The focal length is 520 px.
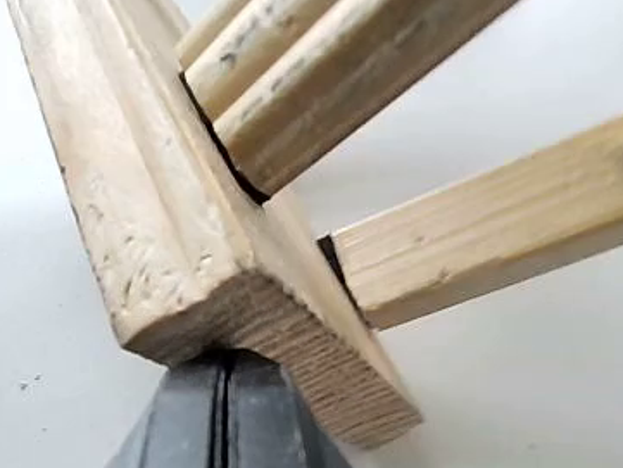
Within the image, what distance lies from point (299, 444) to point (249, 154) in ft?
0.19

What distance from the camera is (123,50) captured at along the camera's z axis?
0.10 metres

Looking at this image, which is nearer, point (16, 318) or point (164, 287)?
point (164, 287)

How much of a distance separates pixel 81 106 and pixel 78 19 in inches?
0.94

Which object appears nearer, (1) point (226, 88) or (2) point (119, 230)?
(2) point (119, 230)

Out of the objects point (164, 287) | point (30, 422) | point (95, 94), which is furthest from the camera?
point (30, 422)

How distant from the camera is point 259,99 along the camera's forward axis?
3.93 inches

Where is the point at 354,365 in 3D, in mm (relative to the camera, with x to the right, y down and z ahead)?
(9, 28, 112)

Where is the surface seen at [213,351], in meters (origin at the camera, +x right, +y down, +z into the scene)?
(-0.016, 0.019, 0.084)

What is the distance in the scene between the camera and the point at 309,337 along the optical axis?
0.309ft

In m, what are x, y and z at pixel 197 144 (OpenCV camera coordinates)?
(-0.019, -0.015, 0.090)

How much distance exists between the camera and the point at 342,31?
0.308 ft

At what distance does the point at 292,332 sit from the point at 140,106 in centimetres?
4.7

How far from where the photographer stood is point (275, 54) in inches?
3.95

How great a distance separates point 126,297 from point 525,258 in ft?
0.32

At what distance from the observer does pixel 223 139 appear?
0.337 feet

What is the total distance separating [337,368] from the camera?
0.360ft

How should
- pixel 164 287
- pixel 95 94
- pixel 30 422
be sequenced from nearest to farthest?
pixel 164 287
pixel 95 94
pixel 30 422

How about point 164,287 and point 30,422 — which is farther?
point 30,422

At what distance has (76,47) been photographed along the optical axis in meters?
0.10

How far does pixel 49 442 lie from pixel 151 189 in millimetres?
137

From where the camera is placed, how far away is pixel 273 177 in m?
0.10
